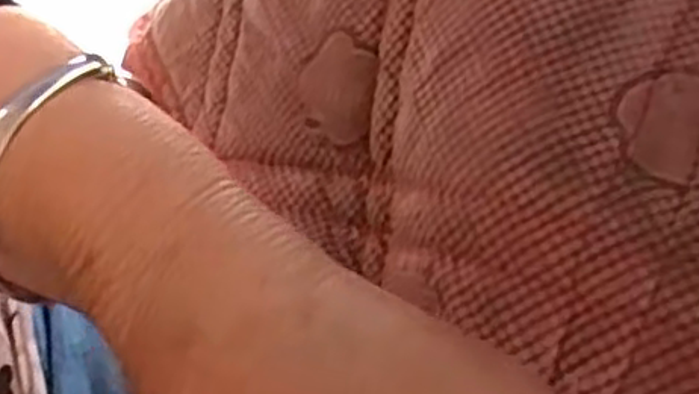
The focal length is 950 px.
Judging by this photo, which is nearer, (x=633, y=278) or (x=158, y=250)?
(x=158, y=250)

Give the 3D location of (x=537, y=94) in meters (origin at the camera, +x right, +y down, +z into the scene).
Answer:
(0.052, -0.028, 0.259)

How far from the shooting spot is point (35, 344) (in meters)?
0.310

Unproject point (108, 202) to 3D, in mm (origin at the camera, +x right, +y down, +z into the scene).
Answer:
(-47, 1, 187)

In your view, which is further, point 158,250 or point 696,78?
point 696,78

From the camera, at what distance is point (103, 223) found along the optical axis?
0.608ft

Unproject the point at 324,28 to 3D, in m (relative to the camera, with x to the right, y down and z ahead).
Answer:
(-0.009, -0.060, 0.332)

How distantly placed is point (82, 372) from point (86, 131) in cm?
13.2

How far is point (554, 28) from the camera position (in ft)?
0.875

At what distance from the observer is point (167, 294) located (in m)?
0.177

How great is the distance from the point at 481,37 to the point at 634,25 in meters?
0.043

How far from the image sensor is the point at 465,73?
27.5 cm

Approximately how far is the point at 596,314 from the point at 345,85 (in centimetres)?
12.8

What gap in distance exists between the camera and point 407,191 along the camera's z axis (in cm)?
29.1

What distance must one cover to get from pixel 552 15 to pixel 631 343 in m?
0.096

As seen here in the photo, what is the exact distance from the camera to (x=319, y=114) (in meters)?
0.333

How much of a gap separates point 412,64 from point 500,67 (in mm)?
36

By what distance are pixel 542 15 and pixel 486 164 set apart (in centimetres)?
4.8

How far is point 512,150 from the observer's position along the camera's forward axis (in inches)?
10.08

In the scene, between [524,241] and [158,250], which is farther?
[524,241]

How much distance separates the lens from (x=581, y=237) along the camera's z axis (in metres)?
0.241

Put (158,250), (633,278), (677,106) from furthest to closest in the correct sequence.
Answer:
1. (677,106)
2. (633,278)
3. (158,250)

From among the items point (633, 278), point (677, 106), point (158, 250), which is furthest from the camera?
point (677, 106)
